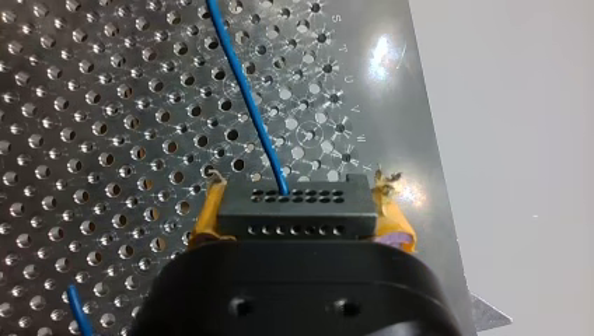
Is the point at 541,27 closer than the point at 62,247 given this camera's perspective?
No

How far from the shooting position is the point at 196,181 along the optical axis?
27.3 centimetres

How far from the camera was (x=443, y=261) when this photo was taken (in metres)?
0.282

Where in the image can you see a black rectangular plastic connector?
[297, 213]

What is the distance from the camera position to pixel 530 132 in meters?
0.301

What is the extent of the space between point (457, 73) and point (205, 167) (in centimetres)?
18.6

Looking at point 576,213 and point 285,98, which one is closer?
point 285,98

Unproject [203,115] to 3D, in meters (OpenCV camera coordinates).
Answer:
(-0.060, -0.037, 0.274)

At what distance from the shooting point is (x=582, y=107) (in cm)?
30.4

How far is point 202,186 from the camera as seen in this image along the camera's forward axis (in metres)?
0.274

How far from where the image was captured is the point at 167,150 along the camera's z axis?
0.276 m

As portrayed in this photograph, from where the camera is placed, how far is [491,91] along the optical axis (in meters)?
0.298

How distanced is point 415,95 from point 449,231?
0.094 m

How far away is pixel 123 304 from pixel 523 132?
29.6 centimetres

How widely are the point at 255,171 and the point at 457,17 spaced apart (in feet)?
0.583

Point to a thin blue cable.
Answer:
(245, 90)

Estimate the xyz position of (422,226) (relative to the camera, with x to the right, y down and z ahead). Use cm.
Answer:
(8.5, 3.6, 28.2)

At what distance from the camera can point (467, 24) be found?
11.66 inches
